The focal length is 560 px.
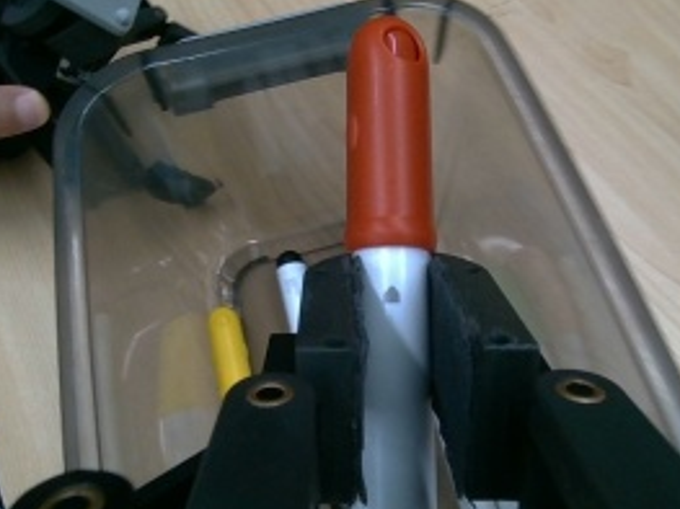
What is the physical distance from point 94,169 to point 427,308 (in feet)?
0.491

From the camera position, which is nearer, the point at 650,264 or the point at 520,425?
the point at 520,425

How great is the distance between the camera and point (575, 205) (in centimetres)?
17.2

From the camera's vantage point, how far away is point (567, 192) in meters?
0.174

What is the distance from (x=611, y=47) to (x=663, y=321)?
18.3 centimetres

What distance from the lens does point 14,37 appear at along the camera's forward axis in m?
0.257

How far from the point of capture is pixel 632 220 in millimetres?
308

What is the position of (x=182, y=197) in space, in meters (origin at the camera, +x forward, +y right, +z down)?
(0.317, -0.088, -0.032)

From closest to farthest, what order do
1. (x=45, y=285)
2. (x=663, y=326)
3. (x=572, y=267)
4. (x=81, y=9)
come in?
1. (x=572, y=267)
2. (x=81, y=9)
3. (x=663, y=326)
4. (x=45, y=285)

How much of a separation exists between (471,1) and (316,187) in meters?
0.176

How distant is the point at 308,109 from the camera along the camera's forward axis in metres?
0.251

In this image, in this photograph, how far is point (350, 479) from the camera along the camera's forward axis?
0.074 meters

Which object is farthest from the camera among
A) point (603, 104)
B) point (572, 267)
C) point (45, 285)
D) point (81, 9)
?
point (603, 104)

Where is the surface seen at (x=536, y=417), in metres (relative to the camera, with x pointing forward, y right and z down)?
(0.069, 0.024, 0.020)

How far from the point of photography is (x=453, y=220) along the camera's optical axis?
0.284 m

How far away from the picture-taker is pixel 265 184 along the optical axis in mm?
332

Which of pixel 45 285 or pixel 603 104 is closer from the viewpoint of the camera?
pixel 45 285

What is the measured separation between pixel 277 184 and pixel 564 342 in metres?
0.193

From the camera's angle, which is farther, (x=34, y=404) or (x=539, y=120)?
(x=34, y=404)

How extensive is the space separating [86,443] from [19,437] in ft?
0.538

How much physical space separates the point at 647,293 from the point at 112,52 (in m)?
0.299

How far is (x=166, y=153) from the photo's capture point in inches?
9.87

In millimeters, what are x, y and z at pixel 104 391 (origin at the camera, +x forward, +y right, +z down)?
(161, -67, 39)
